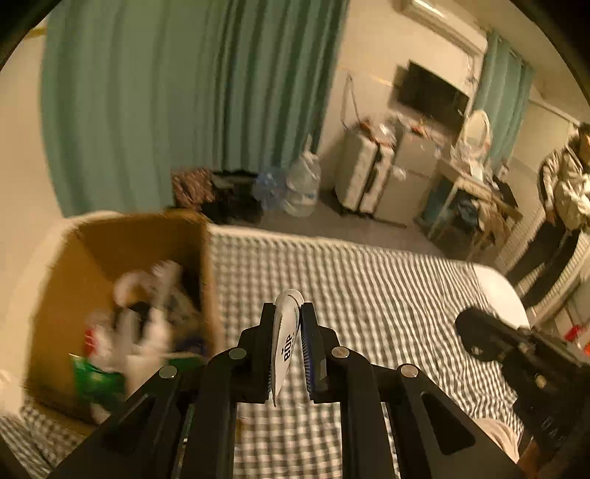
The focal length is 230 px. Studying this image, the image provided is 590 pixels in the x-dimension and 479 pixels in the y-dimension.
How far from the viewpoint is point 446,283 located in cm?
45.3

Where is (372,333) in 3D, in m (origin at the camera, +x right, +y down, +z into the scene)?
(0.146, 0.139, 0.346)

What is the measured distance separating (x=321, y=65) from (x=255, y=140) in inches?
33.60

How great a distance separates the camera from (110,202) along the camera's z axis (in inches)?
24.61

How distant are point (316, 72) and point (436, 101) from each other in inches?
40.62

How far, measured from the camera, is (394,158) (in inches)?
54.41

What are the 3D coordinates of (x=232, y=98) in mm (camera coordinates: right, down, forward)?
(-430, -1214, 1463)

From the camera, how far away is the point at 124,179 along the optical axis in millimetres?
672

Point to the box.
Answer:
(89,258)

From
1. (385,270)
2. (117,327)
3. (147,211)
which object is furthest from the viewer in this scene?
(147,211)

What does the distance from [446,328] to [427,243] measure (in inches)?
62.75

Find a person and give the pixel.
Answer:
(564, 191)

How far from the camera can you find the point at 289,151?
1.797 metres

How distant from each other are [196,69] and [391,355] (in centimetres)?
165.6

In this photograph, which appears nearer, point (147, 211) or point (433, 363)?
point (433, 363)

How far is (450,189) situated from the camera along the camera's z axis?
4.955 ft

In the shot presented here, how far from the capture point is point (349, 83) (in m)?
1.345

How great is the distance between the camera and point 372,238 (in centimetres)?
156.9

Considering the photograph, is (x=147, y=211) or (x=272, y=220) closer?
(x=147, y=211)

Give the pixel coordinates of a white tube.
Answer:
(285,339)

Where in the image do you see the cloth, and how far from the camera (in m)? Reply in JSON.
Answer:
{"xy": [369, 294], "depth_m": 0.406}
